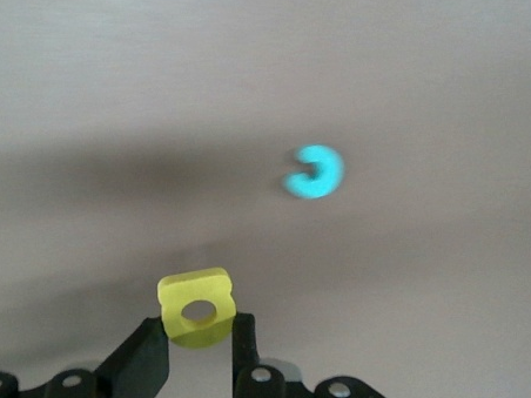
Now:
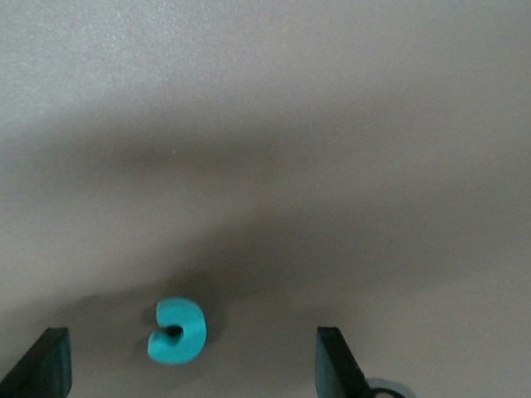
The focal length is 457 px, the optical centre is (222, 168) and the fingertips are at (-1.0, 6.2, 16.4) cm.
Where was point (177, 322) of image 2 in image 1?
[322, 160]
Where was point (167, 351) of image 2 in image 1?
[307, 184]
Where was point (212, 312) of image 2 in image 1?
[349, 157]
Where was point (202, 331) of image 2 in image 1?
[340, 171]
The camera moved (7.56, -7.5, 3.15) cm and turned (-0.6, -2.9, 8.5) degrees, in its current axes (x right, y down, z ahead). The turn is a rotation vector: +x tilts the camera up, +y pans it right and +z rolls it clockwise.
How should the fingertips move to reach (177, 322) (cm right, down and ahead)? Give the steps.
Match in image 1: (322, 160)
Lens distortion: small
With the camera's turn undone = (322, 160) rotated by (0.6, 2.9, -8.5) degrees = (344, 138)
Parallax in y = 138 - 322 = -184 px
Pixels from centre = 138 - 168 = -30 px
Depth = (focal length * move down - pixels from centre * move ahead) / parallax = (457 * (-7.5) - (-30) * 3.15) / (-184) = (-3427.5 - (-94.5)) / (-184) = -3333 / (-184) = 18.1 cm
Right of the camera = (x - centre x) * depth / focal length = (177 - 222) * 18.1 / 457 = -1.8 cm
Down from the camera = (y - centre y) * depth / focal length = (322 - 168) * 18.1 / 457 = 6.1 cm
From the fingertips = (right, down, depth) - fingertips = (-1.8, 6.1, 18.1) - (-1.0, 6.2, 16.4) = (-0.8, -0.1, 1.7) cm
If I closed now, would that point be between the fingertips? no
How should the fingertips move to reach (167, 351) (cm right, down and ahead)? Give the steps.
Match in image 1: (307, 184)
Lens distortion: small
With the camera's turn undone = (307, 184) rotated by (0.6, 2.9, -8.5) degrees = (332, 165)
Parallax in y = 165 - 351 = -186 px
Pixels from centre = 165 - 168 = -3 px
Depth = (focal length * move down - pixels from centre * move ahead) / parallax = (457 * (-7.5) - (-3) * 3.15) / (-186) = (-3427.5 - (-9.45)) / (-186) = -3418.05 / (-186) = 18.4 cm
Right of the camera = (x - centre x) * depth / focal length = (167 - 222) * 18.4 / 457 = -2.2 cm
Down from the camera = (y - centre y) * depth / focal length = (351 - 168) * 18.4 / 457 = 7.4 cm
From the fingertips = (right, down, depth) - fingertips = (-2.2, 7.4, 18.4) - (-1.0, 6.2, 16.4) = (-1.2, 1.2, 2.0) cm
If I closed now, would that point be between the fingertips? no
